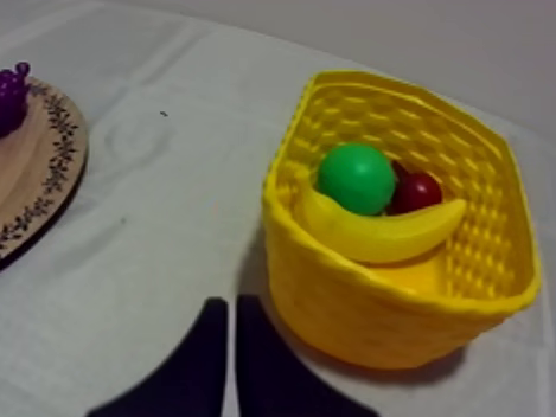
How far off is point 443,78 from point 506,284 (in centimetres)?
43.4

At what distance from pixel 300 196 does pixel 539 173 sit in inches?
15.38

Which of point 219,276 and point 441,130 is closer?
point 219,276

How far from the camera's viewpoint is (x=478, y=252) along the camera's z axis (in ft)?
1.107

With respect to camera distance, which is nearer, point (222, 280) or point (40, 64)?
point (222, 280)

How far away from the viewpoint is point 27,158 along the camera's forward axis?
1.196 ft

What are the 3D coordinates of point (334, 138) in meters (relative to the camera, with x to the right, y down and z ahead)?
(0.049, -0.061, 0.394)

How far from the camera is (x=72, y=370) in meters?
0.253

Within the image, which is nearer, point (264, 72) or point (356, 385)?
point (356, 385)

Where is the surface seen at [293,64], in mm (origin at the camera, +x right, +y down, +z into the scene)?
(22, -190, 590)

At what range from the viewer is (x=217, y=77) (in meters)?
0.525

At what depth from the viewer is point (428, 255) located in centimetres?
38.5

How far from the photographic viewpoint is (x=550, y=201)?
505mm

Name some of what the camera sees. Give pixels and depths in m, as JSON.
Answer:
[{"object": "banana", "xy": [377, 233], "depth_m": 0.349}, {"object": "green round fruit", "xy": [357, 177], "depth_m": 0.357}, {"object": "basket", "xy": [362, 320], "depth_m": 0.245}, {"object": "small red fruit", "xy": [415, 191], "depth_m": 0.387}]

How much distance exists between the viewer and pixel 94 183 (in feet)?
1.205

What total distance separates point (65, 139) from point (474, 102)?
55.7 cm

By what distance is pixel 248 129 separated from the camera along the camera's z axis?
0.463 meters

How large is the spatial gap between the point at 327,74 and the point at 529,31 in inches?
15.76
